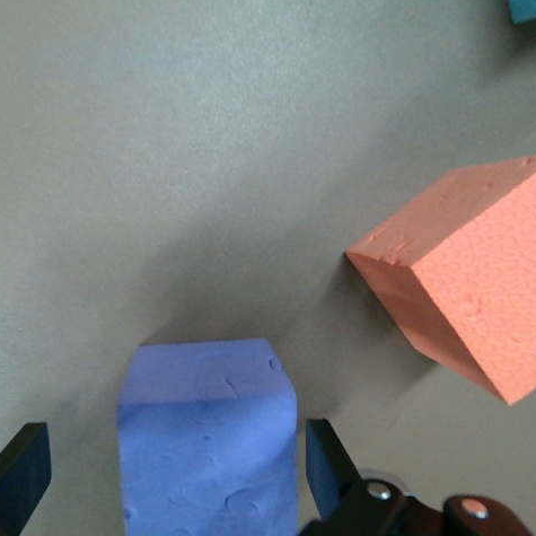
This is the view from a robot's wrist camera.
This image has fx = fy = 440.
If the orange block @ [477, 287] got shoved away from the purple block @ [208, 440], would it move to the right from the camera's view?
A. yes
B. no

A

Seen from the wrist camera, if the gripper carried a box over to the orange block @ [477, 287], which way would the gripper move, right or left?
A. left
B. right

B

